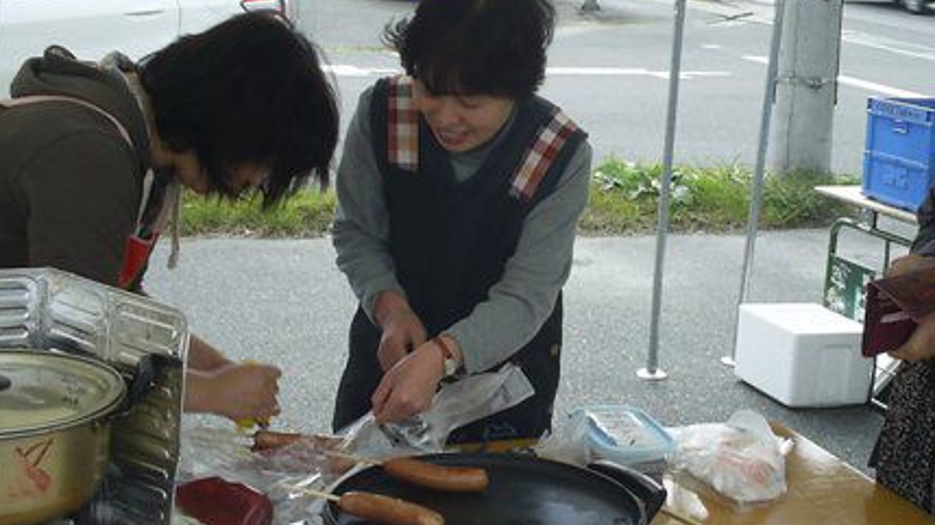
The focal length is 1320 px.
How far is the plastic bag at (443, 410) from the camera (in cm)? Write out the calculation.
Opposite edges: (348, 454), (528, 380)
Actual span: about 31.8 cm
Span in pixels = sqrt((528 - 348)^2 + (454 - 380)^2) = 195 px
Depth = focal length * actual span / span in pixels = 1320 * 31.8 / 195 = 215.3 cm
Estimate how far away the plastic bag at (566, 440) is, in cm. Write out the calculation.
Opposite edges: (534, 450), (589, 450)
Actual span: about 8.8 cm
Span in pixels = 589 - 534 = 55 px
Depth = focal length * actual span / span in pixels = 1320 * 8.8 / 55 = 211.2 cm
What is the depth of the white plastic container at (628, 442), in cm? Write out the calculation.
Opposite edges: (583, 422), (675, 448)
Actual span: about 15.8 cm
Span in pixels = sqrt((675 - 583)^2 + (448 - 422)^2) = 96 px
Depth = focal length * actual span / span in pixels = 1320 * 15.8 / 96 = 217.2 cm
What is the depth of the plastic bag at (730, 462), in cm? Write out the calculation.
Opposite edges: (675, 449), (790, 449)
Actual span: about 18.5 cm
Span in pixels = 790 - 675 = 115 px
Depth = focal length * actual span / span in pixels = 1320 * 18.5 / 115 = 212.3 cm
